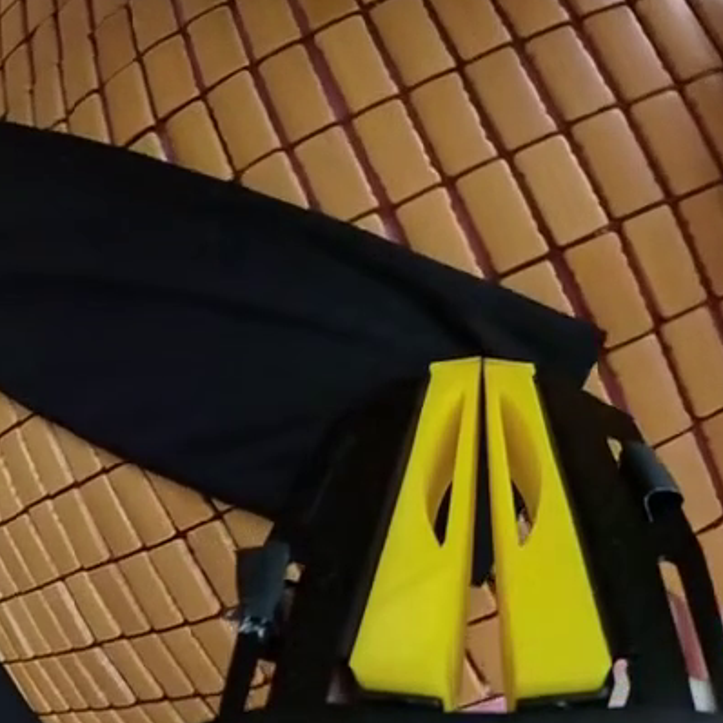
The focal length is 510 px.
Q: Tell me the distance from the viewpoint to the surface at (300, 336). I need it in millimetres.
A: Somewhere near 205 millimetres.
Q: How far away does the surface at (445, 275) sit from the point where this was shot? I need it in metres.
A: Estimated at 0.187 metres.
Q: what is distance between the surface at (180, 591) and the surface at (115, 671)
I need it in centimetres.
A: About 9.1 centimetres, straight-line.
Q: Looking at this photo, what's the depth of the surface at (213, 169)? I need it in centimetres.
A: Maybe 21.1 centimetres.
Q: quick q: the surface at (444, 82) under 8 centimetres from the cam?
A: nope
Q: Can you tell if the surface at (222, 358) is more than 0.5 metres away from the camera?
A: nope
